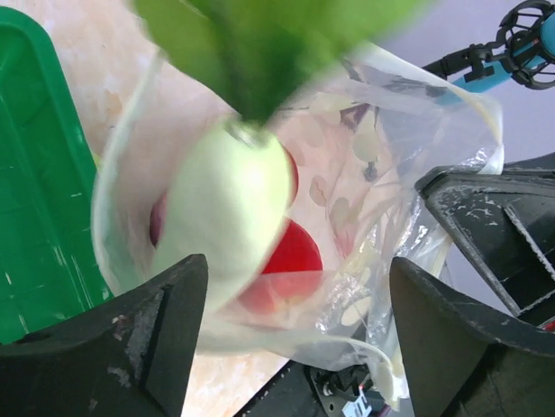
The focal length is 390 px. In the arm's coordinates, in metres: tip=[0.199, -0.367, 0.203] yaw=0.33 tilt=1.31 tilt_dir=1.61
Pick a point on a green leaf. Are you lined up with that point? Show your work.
Green leaf: at (250, 47)
Spot straight below the gripper: (99, 299)
Offset right in the picture ≈ -0.046 m, ignoring height (the point only appears right of the landing spot because of the viewpoint)
Offset up in the picture ≈ 0.059 m
Picture right, in the arm's axes = (cos(yaw), sin(yaw)) = (cos(0.33), sin(0.33)) = (0.946, 0.324)
Picture up, in the arm's axes = (-sin(yaw), cos(yaw)) = (-0.324, 0.946)
Move = offset right · picture right + offset up · picture up = -0.046 · (0.946, 0.324) + 0.059 · (-0.324, 0.946) = (-0.063, 0.041) m
Target = tip + move = (0.199, -0.367) + (-0.063, 0.041) = (0.136, -0.326) m
Distance to move = √((-0.063)² + 0.041²) = 0.075 m
Lined up (within 0.02 m)? 0.075 ≥ 0.02, so no
